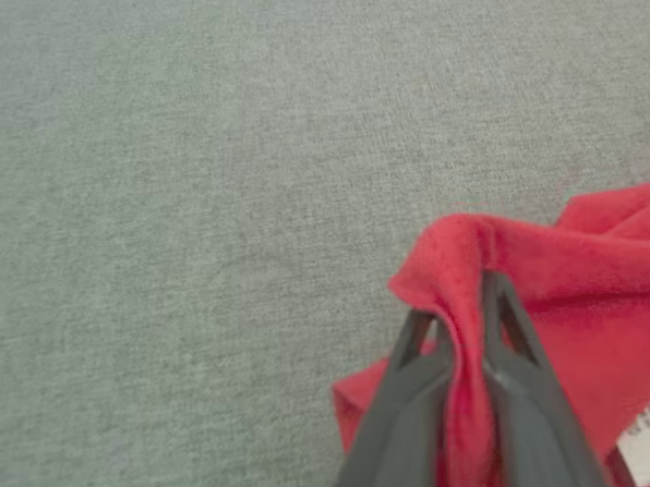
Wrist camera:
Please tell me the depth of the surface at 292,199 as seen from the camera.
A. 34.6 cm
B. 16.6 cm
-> B
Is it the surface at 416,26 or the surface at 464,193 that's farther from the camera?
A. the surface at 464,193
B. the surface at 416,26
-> B
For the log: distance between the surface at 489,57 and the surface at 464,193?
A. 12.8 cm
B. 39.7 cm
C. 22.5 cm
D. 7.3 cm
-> D
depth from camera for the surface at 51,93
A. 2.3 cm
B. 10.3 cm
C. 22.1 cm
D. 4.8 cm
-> C
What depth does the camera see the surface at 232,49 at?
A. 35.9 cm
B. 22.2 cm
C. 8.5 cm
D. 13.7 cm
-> B
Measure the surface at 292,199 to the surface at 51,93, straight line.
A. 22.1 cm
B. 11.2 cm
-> B
